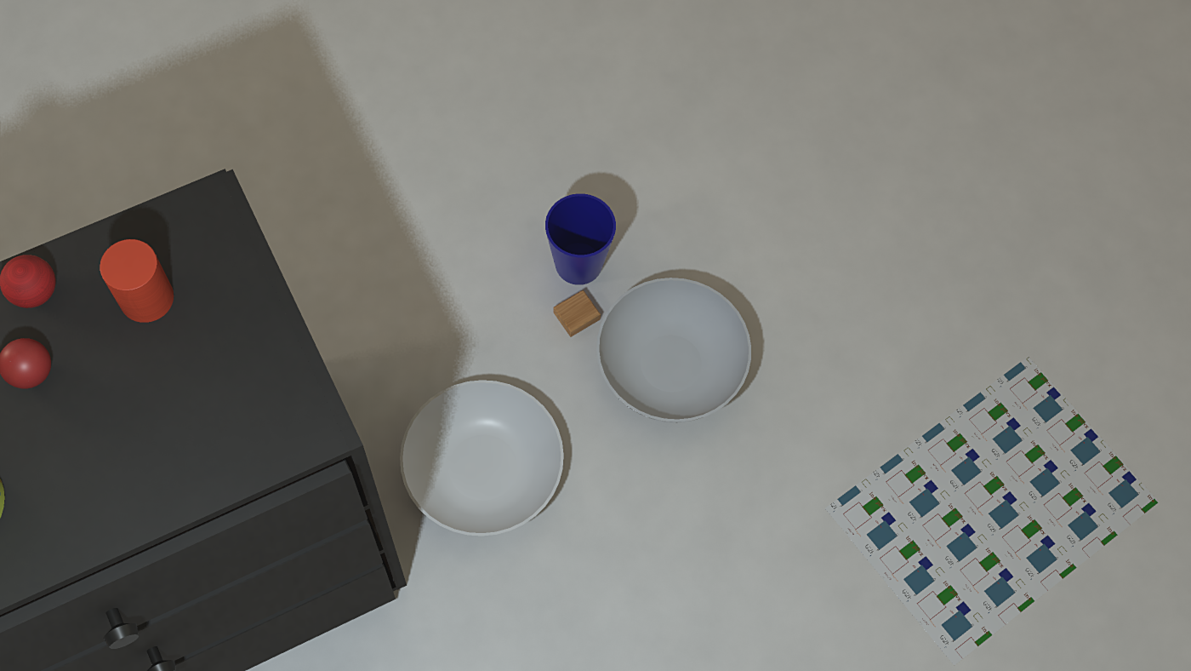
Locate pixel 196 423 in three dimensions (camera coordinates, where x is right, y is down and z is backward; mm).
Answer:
(-316, 70, -1323)

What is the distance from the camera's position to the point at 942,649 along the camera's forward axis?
5.698ft

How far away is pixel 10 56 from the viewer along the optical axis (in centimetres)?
197.3

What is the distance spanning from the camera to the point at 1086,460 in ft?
5.97

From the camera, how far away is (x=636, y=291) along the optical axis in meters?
1.83

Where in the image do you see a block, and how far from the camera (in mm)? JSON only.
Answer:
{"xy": [577, 313], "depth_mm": 1849}

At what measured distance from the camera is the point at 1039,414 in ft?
6.03

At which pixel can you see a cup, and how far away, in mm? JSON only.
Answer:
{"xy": [579, 235], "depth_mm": 1884}

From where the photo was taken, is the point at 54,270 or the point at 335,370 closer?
the point at 54,270

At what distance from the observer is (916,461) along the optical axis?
5.953ft

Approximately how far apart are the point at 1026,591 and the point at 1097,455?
17.8cm

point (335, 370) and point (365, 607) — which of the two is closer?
point (365, 607)

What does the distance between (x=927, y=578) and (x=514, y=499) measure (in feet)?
1.46

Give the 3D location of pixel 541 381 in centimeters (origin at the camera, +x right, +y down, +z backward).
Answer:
(-6.0, 5.1, -183.7)

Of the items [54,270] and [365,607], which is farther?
[365,607]

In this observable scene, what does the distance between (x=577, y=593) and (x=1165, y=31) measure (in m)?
1.00

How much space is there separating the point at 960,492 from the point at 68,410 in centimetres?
94.9

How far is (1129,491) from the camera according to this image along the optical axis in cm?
180.8

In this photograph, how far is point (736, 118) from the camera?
6.463 feet
